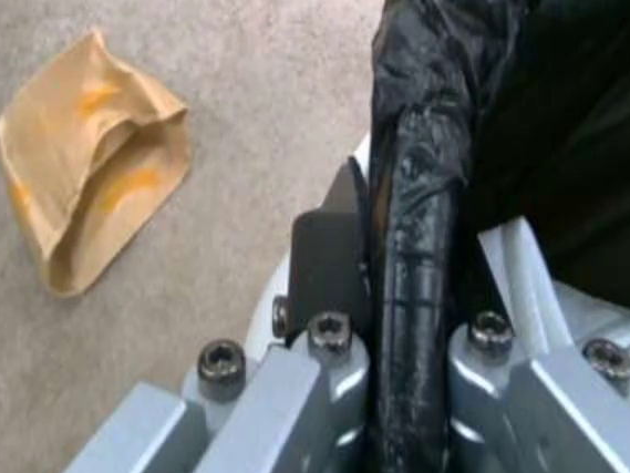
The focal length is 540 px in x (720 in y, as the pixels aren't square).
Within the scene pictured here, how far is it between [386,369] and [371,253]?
20 mm

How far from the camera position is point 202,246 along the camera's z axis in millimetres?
503

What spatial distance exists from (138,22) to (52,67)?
169 millimetres

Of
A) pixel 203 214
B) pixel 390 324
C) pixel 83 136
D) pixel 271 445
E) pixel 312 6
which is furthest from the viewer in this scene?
pixel 312 6

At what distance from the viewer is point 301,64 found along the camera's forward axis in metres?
0.62

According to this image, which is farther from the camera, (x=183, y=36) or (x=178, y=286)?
(x=183, y=36)

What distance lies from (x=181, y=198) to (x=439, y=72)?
1.426ft

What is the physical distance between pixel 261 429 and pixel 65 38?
1.859 feet

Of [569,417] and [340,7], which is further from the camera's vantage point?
[340,7]

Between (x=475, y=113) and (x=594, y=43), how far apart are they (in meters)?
0.07

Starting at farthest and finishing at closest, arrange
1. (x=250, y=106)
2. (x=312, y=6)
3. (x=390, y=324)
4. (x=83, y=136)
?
(x=312, y=6), (x=250, y=106), (x=83, y=136), (x=390, y=324)

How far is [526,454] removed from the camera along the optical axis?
8.6cm

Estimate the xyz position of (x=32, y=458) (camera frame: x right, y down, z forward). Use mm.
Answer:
(-207, 121, 407)

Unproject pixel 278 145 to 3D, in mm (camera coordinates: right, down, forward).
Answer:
(-38, -72, 568)

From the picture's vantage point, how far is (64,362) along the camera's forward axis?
1.431ft

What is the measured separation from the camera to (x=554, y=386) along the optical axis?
7.9cm

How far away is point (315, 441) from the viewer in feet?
0.28

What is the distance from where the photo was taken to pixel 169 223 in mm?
503

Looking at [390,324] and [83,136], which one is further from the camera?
[83,136]

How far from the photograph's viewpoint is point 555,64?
154 mm

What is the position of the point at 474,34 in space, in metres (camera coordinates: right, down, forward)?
(0.033, -0.032, 0.112)

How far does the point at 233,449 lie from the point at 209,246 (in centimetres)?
44.0

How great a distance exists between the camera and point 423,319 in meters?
0.09
